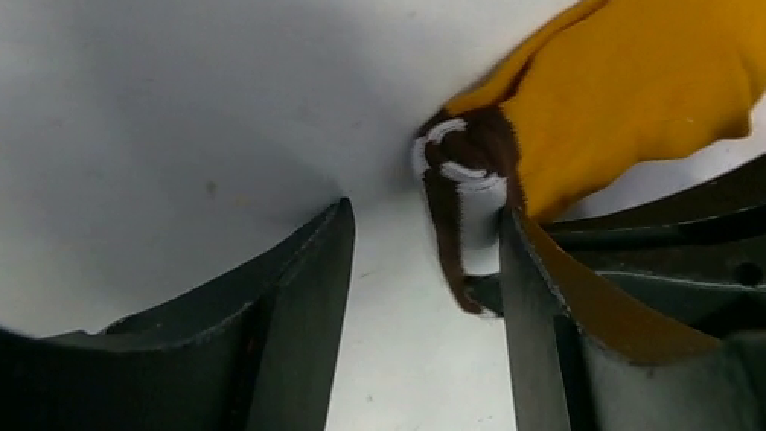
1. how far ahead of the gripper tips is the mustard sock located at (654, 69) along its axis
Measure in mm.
Approx. 61 mm
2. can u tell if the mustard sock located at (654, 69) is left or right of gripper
Right
